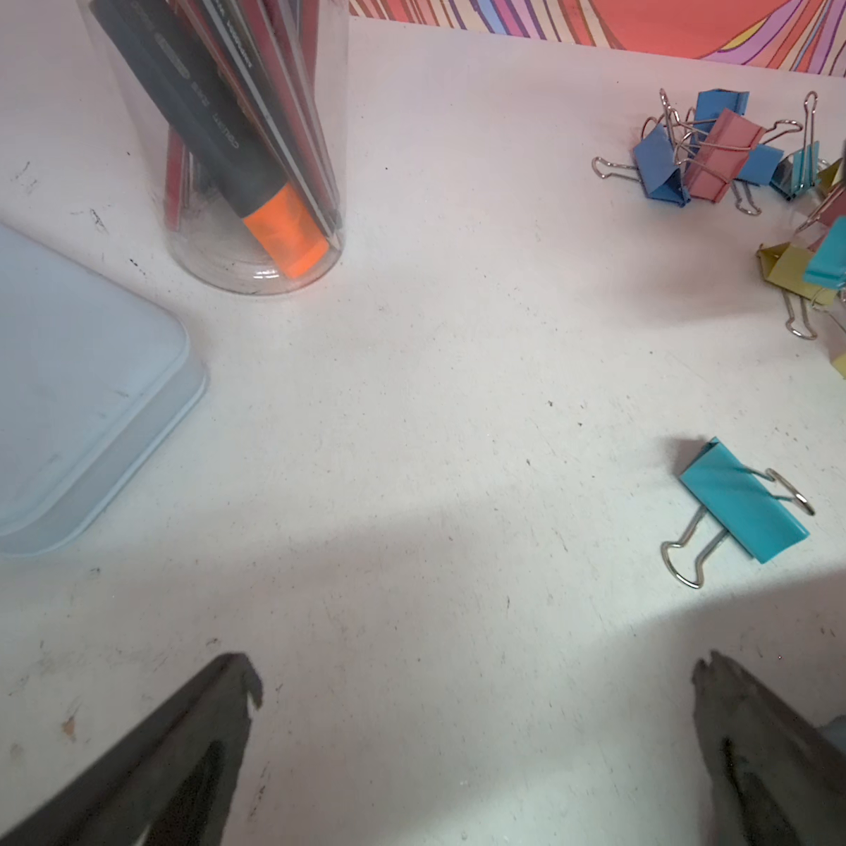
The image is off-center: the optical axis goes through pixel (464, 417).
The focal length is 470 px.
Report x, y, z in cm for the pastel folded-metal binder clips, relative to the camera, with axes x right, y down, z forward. 17.3, -17.6, 33.4
